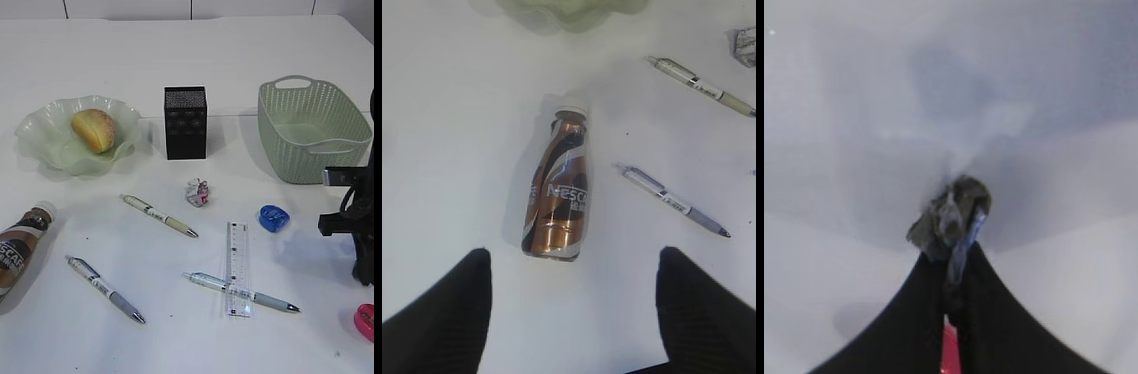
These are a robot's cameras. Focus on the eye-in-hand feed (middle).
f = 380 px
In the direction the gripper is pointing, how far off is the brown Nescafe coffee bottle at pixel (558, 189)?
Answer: 22.8 cm.
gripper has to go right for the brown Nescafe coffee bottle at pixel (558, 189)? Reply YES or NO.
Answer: NO.
